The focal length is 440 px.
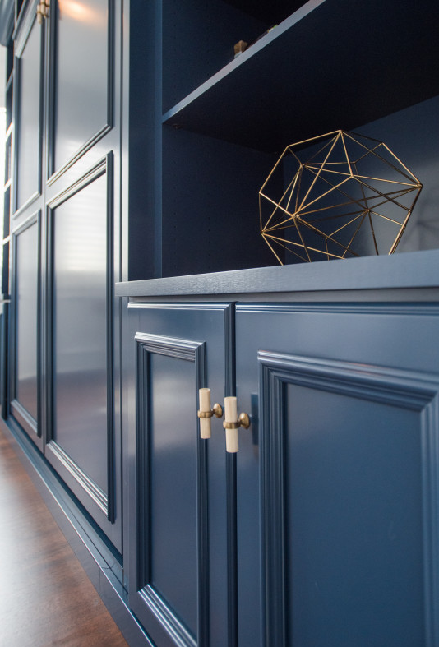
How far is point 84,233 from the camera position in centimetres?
120

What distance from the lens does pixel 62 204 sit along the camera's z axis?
55.5 inches

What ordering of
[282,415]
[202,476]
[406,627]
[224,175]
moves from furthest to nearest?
[224,175]
[202,476]
[282,415]
[406,627]

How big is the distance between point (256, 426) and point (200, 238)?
592 millimetres

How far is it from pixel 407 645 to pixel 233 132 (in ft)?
3.08

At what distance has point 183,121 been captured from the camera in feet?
3.03

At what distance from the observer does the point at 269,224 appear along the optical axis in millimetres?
1102

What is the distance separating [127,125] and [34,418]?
4.24 ft

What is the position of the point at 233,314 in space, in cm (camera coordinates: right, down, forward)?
(2, -1, 54)

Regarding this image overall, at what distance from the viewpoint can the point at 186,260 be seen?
98cm

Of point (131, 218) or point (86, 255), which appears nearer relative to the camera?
point (131, 218)

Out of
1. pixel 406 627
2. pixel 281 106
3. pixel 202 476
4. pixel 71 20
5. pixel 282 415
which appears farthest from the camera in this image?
pixel 71 20

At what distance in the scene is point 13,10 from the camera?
2275 millimetres

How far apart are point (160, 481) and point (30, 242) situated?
145 centimetres

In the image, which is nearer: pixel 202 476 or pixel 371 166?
pixel 202 476

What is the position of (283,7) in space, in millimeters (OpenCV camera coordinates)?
(156, -774, 1033)

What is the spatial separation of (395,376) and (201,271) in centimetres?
70

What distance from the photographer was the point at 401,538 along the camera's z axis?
0.35 meters

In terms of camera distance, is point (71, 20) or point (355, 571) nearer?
point (355, 571)

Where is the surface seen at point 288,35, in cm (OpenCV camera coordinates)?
(10, -42, 62)

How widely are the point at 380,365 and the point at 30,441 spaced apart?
1867mm

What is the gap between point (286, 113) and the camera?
90 centimetres

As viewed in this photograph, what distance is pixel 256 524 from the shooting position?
51cm
